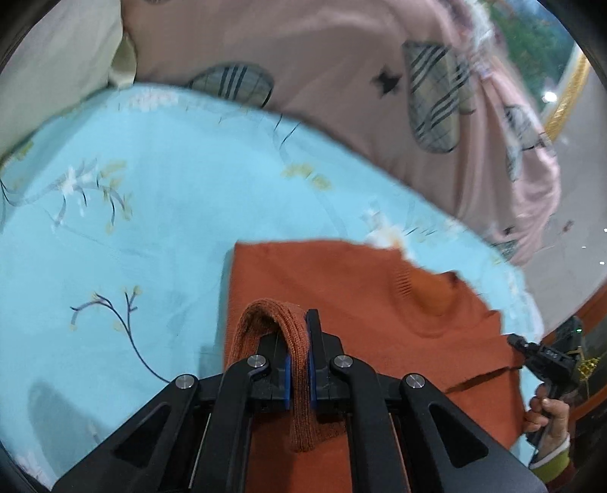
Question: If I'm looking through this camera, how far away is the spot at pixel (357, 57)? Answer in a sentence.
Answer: The depth of the spot at pixel (357, 57) is 22.4 cm.

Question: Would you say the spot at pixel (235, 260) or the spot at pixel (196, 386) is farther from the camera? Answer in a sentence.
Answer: Checking the spot at pixel (235, 260) against the spot at pixel (196, 386), the farther from the camera turns out to be the spot at pixel (235, 260).

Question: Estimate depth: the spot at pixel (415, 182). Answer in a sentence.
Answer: In this image, the depth of the spot at pixel (415, 182) is roughly 37.9 cm.

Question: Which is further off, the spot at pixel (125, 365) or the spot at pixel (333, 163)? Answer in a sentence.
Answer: Of the spot at pixel (125, 365) and the spot at pixel (333, 163), the one with the larger depth is the spot at pixel (333, 163).

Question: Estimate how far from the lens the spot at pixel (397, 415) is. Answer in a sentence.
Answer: The spot at pixel (397, 415) is at a depth of 6.1 cm.

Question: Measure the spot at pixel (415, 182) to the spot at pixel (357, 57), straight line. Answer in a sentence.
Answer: The straight-line distance between the spot at pixel (415, 182) and the spot at pixel (357, 57) is 24.5 cm.

